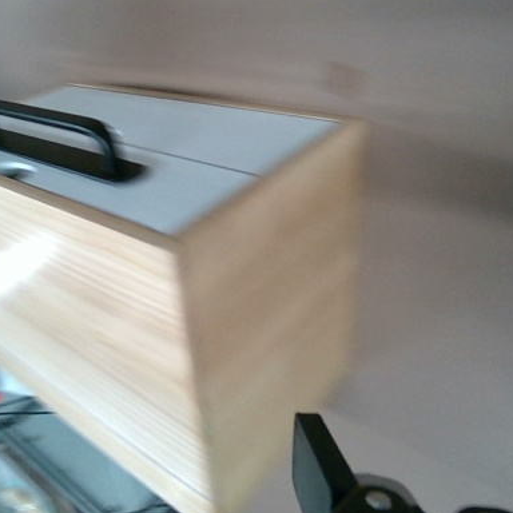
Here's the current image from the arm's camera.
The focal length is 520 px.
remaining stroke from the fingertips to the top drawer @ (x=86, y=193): 6 inches
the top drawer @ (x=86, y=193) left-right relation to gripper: left
